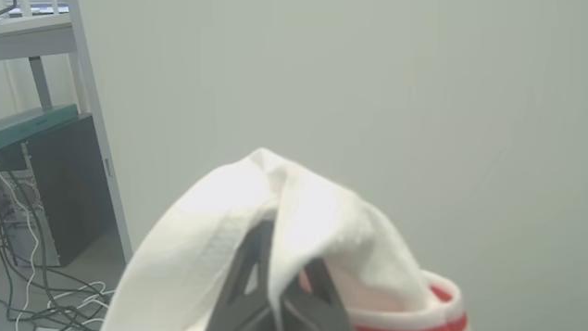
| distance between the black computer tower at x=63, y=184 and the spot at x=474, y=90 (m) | 1.515 |
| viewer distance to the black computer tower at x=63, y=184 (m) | 1.633 |
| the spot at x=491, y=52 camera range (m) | 0.541 |
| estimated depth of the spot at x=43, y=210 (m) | 1.525 |
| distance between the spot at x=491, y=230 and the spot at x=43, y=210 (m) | 1.456 |
